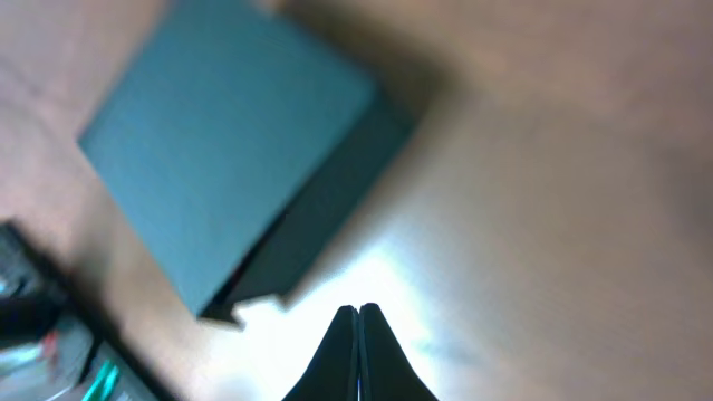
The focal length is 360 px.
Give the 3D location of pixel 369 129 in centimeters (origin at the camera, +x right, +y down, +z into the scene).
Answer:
(0.8, -4.4, 22.1)

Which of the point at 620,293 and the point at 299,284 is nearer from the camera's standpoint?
the point at 620,293

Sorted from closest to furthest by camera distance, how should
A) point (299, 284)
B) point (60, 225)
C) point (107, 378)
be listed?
point (299, 284) < point (107, 378) < point (60, 225)

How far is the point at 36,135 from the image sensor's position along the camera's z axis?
0.525m

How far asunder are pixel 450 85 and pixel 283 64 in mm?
122

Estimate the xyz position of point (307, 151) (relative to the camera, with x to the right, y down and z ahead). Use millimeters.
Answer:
(-29, -29, 211)

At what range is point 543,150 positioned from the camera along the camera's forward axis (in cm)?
23.7

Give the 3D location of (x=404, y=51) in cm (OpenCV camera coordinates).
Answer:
(3.8, -11.7, 28.4)

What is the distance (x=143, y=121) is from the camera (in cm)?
27.4

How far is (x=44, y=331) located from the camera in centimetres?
40.6

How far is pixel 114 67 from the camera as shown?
17.82 inches

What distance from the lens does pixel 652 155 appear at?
212mm

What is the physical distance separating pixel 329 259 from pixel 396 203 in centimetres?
7.4

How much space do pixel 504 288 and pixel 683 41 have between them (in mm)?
179

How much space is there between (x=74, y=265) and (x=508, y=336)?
517mm

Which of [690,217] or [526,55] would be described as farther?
[526,55]

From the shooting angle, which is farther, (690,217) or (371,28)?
(371,28)

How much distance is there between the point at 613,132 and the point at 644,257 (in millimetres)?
76

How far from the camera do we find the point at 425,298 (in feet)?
0.865

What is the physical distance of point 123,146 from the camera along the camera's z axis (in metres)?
0.277

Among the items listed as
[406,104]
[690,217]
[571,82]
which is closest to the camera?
[690,217]

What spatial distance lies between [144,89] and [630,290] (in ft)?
1.190

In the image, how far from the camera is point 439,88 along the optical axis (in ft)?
0.886
